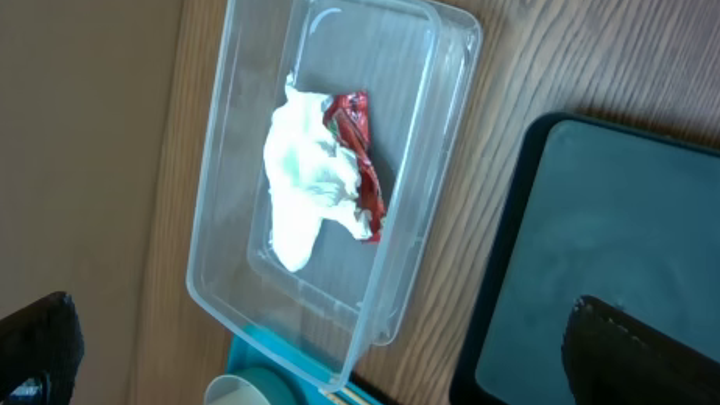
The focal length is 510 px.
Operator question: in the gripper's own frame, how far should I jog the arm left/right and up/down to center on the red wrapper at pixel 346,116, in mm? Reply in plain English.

It's 22 mm to the right and 105 mm down.

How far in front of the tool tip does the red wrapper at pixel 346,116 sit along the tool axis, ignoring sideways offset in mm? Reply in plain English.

Looks like 361 mm.

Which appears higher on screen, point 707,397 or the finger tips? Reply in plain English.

The finger tips are higher in the picture.

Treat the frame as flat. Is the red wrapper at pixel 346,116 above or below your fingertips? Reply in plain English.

In the frame, the red wrapper at pixel 346,116 is above the fingertips.

